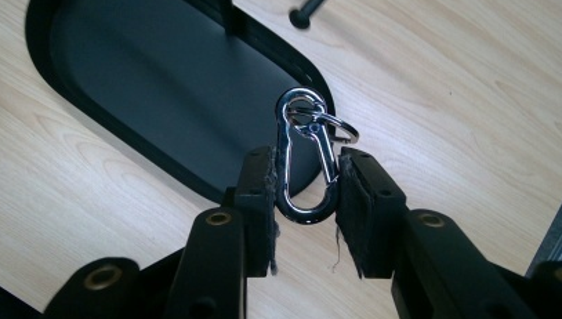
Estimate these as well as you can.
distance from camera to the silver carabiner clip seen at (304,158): 289 mm.
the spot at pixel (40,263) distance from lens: 268 mm.
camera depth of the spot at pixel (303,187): 286 mm.
